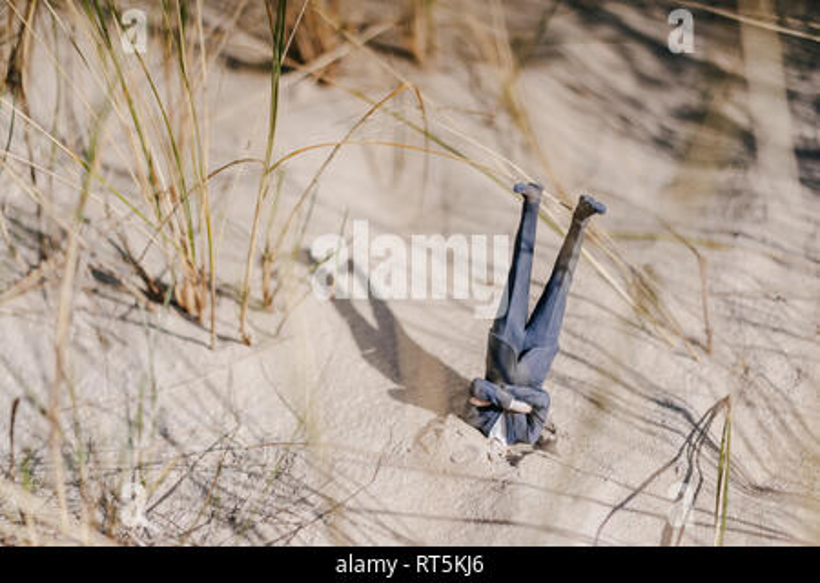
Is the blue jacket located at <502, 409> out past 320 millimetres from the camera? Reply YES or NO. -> YES.
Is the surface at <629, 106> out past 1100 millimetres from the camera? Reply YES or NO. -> NO.
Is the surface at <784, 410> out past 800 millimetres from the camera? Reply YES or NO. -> NO.
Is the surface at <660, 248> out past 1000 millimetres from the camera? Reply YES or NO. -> NO.
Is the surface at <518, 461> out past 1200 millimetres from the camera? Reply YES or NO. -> NO.
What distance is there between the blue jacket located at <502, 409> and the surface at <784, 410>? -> About 15.6 centimetres.
